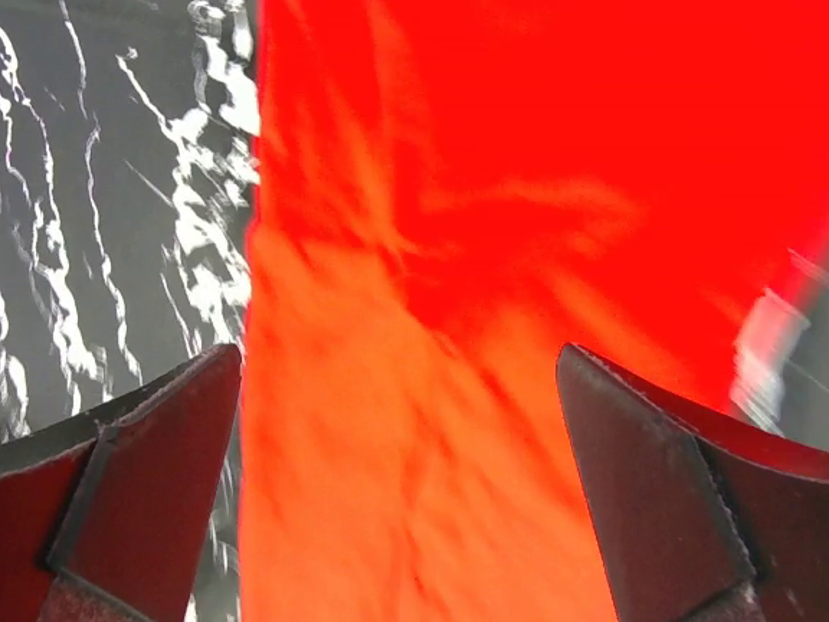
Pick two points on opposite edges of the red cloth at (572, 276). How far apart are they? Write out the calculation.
Real size ≈ 22.7 cm
Edges: (251, 276), (772, 276)
Apparent size = 772 − 251 = 521 px
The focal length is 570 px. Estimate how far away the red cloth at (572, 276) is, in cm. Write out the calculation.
Depth = focal length × real size ÷ apparent size = 570 × 22.7 ÷ 521 = 24.8 cm
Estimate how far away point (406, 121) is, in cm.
23.9
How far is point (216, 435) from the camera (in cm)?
13.0
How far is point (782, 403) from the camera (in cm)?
22.7
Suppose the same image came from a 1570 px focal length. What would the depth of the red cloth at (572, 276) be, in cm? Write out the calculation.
Depth = focal length × real size ÷ apparent size = 1570 × 22.7 ÷ 521 = 68.4 cm
